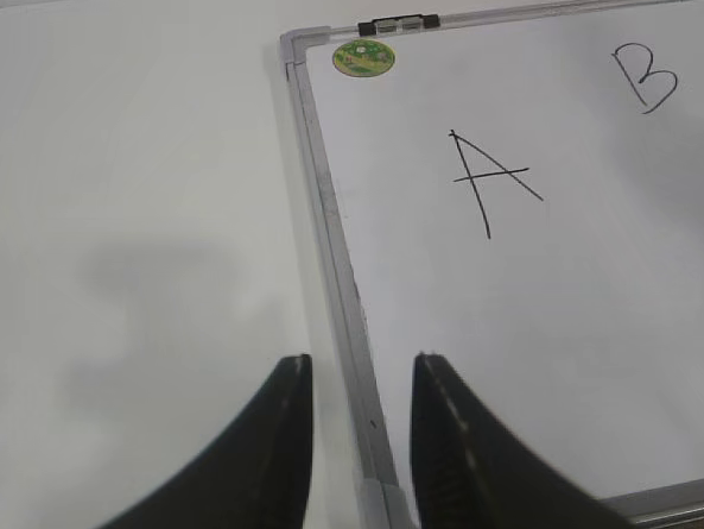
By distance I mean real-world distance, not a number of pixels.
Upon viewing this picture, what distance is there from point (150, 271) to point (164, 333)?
0.048 m

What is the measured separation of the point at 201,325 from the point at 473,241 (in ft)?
0.614

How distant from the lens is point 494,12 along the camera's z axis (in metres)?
0.550

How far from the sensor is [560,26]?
0.539 m

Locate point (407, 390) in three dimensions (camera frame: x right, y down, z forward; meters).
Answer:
(0.032, 0.072, 0.339)

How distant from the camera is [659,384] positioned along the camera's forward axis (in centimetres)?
34.1

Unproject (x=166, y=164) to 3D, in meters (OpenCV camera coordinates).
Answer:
(-0.140, -0.076, 0.441)

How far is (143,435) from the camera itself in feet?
1.066

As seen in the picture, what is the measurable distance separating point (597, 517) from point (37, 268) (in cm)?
39.7

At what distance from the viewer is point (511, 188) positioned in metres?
0.426

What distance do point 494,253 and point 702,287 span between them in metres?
0.131

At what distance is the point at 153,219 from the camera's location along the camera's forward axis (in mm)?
410

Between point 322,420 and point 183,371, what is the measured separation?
3.43 inches

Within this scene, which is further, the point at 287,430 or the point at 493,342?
the point at 493,342

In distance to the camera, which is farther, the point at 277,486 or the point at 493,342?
the point at 493,342

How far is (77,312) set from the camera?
14.50 inches

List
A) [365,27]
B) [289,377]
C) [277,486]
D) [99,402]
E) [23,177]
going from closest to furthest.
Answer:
[277,486], [289,377], [99,402], [23,177], [365,27]

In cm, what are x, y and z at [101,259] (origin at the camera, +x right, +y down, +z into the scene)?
(-16.7, -0.3, 39.1)

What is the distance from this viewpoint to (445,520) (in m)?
0.088

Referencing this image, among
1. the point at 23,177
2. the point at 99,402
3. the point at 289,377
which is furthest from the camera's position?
the point at 23,177

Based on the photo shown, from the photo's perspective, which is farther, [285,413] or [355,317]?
[355,317]

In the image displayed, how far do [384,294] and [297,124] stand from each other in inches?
6.78

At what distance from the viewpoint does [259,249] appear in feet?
1.299
